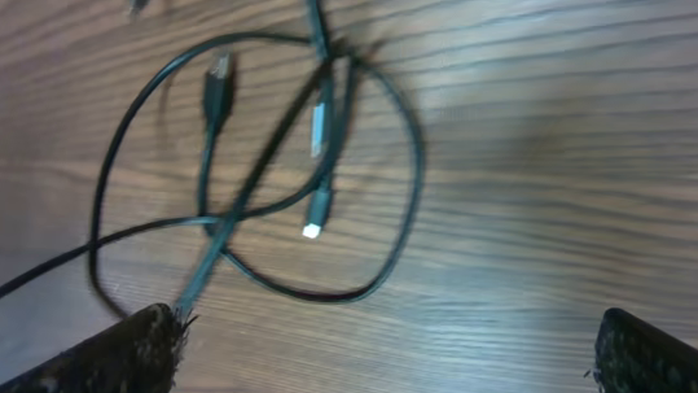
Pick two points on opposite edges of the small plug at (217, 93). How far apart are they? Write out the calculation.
Physical size ≈ 4.8 cm
Endpoints: (215, 134), (221, 51)
Apparent size = sqrt((221 - 215)^2 + (134 - 51)^2) = 83 px
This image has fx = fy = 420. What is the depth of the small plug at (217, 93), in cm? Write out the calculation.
Distance from the camera = focal length * physical size / apparent size = 420 * 4.8 / 83 = 24.3 cm
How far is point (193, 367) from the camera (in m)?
0.31
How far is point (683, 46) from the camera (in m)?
0.17
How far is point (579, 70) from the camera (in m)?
0.19
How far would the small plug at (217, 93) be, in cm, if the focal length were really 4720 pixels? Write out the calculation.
Distance from the camera = focal length * physical size / apparent size = 4720 * 4.8 / 83 = 273.0 cm
